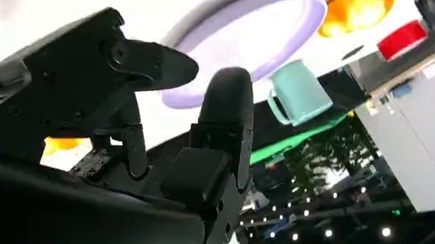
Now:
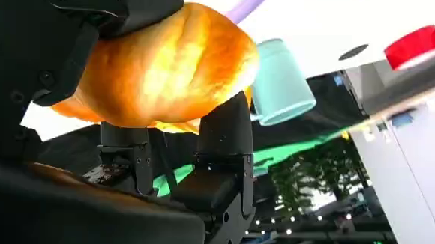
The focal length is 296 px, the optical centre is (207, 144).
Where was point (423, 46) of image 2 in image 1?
[409, 39]
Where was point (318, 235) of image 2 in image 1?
[336, 212]
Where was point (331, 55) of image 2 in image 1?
[335, 58]
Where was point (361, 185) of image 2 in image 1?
[371, 158]
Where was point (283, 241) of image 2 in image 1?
[302, 223]
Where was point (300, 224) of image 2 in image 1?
[316, 204]
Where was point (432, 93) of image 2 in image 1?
[426, 63]
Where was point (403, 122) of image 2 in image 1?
[403, 92]
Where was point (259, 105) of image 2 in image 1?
[290, 113]
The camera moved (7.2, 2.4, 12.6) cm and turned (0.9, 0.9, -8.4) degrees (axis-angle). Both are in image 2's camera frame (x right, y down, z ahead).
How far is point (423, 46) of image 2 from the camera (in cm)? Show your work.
Match in image 1: (409, 39)
Lens distortion: small
With the camera's turn undone = (409, 39) rotated by (-0.9, -0.9, 8.4) degrees = (414, 75)
Parallax in y = 75 - 46 = 29 px
Pixels from centre = 75 - 144 = -69 px
Depth = (focal length * move down - pixels from centre * move ahead) / parallax = (296 * 2.4 - (-69) * 12.6) / 29 = (710.4 - (-869.4)) / 29 = 1579.8 / 29 = 54.5 cm
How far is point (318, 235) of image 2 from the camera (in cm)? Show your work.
Match in image 1: (336, 212)
Lens distortion: small
With the camera's turn undone = (336, 212) rotated by (-0.9, -0.9, 8.4) degrees = (319, 234)
Parallax in x = 319 - 318 = 1 px, too small to triangulate
Depth ~ 450.7 cm
